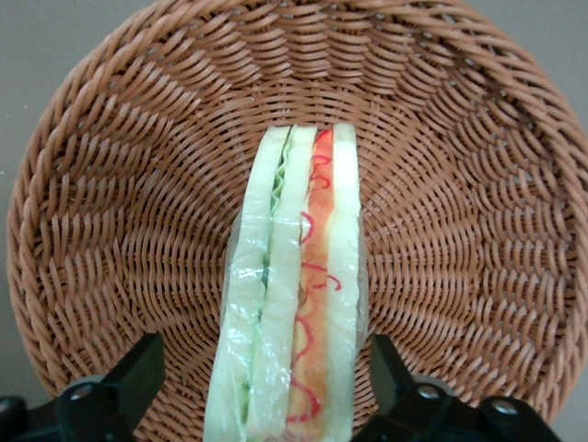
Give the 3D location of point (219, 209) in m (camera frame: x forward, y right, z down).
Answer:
(0.210, -0.043, -0.007)

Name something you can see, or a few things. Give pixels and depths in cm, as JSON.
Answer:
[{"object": "sandwich", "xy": [299, 267], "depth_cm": 13.6}]

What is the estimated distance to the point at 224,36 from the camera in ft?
0.552

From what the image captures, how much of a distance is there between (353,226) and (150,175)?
128 mm

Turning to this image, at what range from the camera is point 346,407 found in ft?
0.387

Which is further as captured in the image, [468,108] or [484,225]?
[484,225]

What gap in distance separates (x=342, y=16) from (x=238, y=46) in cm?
5.1

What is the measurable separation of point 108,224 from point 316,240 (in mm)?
132

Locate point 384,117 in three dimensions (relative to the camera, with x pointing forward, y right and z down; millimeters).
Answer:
(200, 51, -58)

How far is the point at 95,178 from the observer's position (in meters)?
0.189

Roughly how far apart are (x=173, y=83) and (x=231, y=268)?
104 millimetres

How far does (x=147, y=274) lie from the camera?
0.219m

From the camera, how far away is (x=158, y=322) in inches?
8.83

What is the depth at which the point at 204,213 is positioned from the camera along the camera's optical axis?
8.32 inches

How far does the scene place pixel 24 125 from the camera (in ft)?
0.709

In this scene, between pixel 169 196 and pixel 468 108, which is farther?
pixel 169 196

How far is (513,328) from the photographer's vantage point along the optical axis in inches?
7.83

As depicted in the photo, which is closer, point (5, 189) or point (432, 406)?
point (432, 406)
